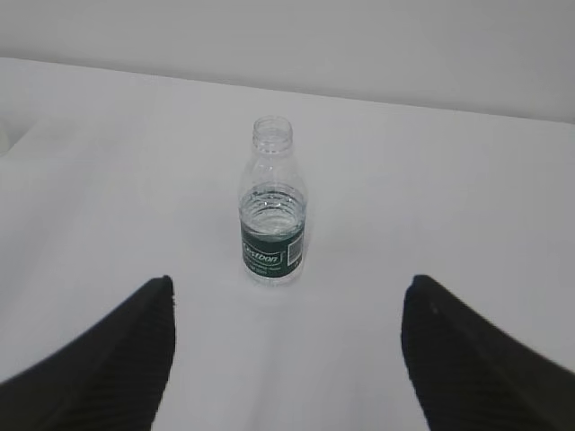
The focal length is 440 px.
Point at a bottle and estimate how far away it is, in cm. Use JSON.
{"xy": [272, 195], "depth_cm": 34.8}
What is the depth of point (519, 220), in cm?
49.2
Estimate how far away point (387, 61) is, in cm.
62.7
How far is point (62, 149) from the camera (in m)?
0.56
